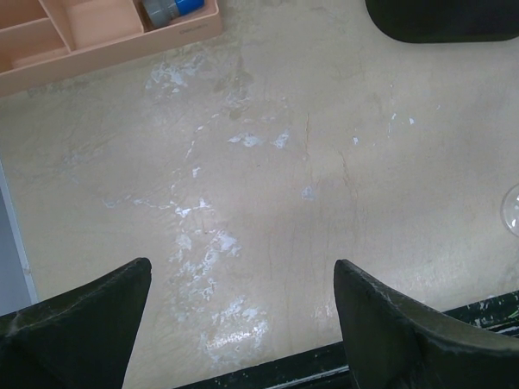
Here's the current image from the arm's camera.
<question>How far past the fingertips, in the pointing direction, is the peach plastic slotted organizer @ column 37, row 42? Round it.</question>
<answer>Looks like 0.29 m.</answer>
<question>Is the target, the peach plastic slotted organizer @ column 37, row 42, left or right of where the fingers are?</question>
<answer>Left, as far as I can tell.</answer>
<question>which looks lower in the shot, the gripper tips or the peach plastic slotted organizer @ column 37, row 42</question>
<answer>In the shot, the gripper tips appear lower than the peach plastic slotted organizer @ column 37, row 42.</answer>
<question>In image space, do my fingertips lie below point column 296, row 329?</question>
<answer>No.</answer>
